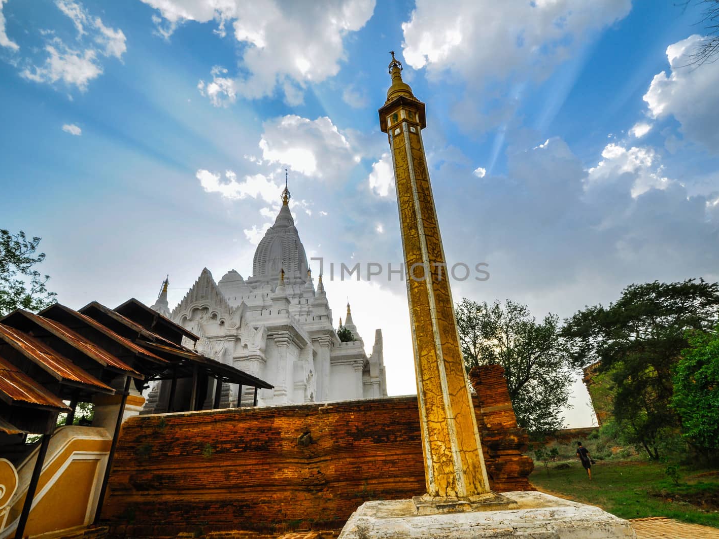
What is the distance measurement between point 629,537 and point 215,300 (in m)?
19.3

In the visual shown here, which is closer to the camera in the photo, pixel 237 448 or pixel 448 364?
pixel 448 364

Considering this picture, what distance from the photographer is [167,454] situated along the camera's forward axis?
7.01m

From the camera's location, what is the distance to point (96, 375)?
7.55 m

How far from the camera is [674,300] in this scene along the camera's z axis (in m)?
19.2

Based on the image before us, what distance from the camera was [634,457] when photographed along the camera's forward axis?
22995 mm

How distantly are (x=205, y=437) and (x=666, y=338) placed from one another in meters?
19.5

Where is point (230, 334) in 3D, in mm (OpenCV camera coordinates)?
(-5916, 2978, 18388)

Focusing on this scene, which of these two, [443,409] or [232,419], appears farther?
[232,419]

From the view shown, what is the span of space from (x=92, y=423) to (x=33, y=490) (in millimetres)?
2013

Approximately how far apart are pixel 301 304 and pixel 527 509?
2240 cm

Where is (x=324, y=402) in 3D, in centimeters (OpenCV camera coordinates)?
(-59, 229, 683)

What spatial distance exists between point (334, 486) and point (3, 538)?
4445 millimetres

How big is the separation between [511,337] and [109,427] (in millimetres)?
17089

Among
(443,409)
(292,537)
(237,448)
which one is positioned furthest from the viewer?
(237,448)

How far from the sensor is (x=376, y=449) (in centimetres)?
638

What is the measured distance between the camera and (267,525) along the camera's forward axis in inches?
244

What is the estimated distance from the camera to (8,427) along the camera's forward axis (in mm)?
5355

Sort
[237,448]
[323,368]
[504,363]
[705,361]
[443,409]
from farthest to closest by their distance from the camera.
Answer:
[323,368], [504,363], [705,361], [237,448], [443,409]

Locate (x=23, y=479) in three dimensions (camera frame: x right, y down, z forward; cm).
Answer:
(-495, 311, 600)

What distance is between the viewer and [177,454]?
6956 millimetres

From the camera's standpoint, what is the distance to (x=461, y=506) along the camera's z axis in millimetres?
3614

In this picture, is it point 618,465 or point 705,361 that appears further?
point 618,465
